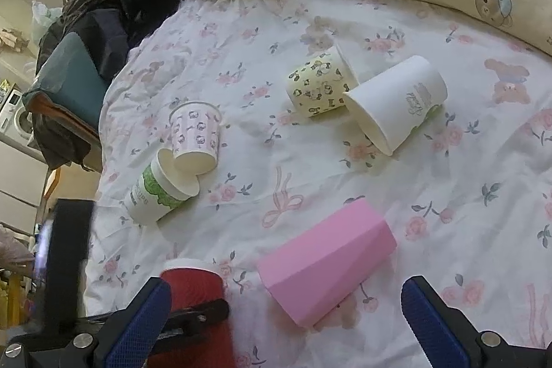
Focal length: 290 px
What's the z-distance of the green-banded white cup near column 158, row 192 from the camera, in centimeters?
Its depth is about 30.3 cm.
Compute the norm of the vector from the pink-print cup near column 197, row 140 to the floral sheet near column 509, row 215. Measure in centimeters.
About 32.1 cm apart.
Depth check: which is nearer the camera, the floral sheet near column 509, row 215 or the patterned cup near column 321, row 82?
The floral sheet.
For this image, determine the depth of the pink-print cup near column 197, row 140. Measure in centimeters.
I'd estimate 31.5 cm.
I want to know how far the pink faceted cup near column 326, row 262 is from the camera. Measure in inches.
Its depth is about 7.6 in.
